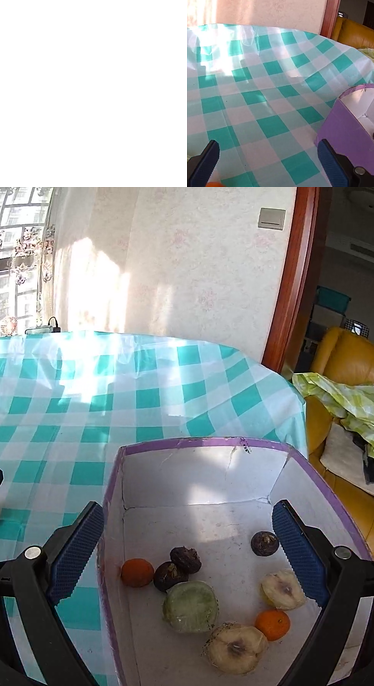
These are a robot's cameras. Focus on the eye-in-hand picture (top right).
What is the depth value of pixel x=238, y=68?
About 19 in
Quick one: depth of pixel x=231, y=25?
About 18 in
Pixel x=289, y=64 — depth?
About 21 in
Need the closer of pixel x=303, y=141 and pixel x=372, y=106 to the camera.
Pixel x=303, y=141
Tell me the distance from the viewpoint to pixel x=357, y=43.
About 47 in
